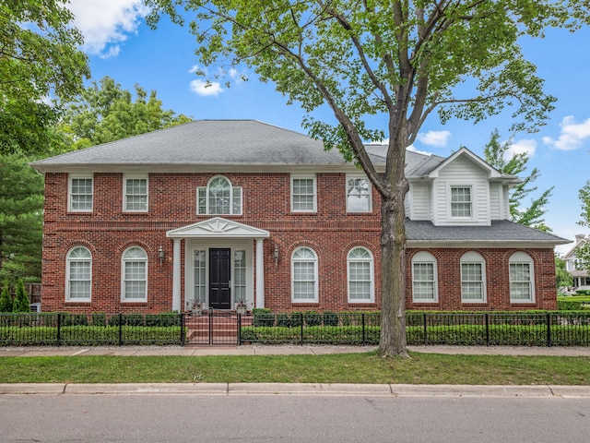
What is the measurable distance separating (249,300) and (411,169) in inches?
404

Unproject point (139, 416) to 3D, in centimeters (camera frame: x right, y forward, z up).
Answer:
(-231, 621, -290)

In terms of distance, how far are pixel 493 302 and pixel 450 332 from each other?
6.40 m

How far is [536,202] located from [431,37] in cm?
2585

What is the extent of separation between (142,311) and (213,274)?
2922 millimetres

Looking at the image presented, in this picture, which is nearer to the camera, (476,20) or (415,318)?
(476,20)

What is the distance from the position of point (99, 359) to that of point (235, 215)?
779 centimetres

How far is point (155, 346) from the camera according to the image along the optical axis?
37.1 ft

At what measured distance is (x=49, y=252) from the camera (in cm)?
1579

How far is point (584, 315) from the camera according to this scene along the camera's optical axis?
1238 cm

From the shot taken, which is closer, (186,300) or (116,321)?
(116,321)

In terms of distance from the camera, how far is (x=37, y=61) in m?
12.5

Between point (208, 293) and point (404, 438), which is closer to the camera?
point (404, 438)

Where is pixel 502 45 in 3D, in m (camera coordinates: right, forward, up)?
(5.85, 11.76, 4.94)

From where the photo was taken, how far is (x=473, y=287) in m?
17.2

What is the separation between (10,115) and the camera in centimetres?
1243

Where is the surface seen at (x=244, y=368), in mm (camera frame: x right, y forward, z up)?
(-1050, 8727, -3072)

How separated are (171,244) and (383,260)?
912 centimetres

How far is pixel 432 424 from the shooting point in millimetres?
5961

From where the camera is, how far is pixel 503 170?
97.7 ft

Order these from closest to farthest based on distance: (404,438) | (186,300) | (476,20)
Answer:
(404,438) < (476,20) < (186,300)

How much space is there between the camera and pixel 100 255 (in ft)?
52.1

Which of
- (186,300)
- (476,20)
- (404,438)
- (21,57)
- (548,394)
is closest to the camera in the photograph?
(404,438)
